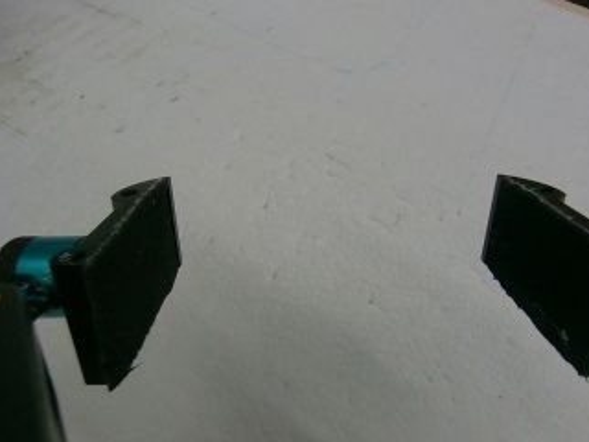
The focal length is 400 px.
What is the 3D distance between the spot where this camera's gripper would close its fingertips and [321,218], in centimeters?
5.7

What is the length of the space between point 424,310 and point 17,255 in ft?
0.418

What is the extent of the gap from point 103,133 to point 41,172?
0.032m

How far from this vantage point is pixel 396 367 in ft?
0.444

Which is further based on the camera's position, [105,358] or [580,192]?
[580,192]

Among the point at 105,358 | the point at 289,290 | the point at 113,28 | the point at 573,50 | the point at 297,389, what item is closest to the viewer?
the point at 105,358

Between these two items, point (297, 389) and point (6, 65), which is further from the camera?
point (6, 65)

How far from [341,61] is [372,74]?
21mm

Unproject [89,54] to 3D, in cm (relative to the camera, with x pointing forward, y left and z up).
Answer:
(21.8, 11.2, 9.1)

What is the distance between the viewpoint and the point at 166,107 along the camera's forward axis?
0.653 ft

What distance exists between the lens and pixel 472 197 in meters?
0.185

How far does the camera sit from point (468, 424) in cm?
12.7

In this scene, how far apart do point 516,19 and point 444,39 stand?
0.077 meters

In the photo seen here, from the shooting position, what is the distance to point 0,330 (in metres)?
0.058

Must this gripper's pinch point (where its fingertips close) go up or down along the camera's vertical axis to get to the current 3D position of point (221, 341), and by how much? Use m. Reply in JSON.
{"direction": "down", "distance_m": 0.034}

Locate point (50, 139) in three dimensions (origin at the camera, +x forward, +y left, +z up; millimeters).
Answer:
(179, 109, 37)

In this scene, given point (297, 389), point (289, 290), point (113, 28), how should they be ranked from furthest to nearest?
point (113, 28) > point (289, 290) > point (297, 389)

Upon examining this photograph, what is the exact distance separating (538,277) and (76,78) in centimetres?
22.1

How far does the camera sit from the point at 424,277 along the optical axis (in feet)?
0.516

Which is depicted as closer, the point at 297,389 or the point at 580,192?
the point at 297,389

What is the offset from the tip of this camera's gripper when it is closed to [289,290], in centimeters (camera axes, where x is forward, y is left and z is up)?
(3.6, 1.2, -1.9)

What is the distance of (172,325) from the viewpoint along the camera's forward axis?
0.136 metres

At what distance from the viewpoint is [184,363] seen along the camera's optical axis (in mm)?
129

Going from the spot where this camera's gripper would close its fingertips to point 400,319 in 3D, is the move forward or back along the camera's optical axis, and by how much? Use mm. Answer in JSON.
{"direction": "forward", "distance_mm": 34}

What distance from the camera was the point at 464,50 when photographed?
10.26 inches

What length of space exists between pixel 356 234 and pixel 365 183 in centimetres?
3.0

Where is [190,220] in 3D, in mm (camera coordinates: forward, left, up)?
(162, 42, 0)
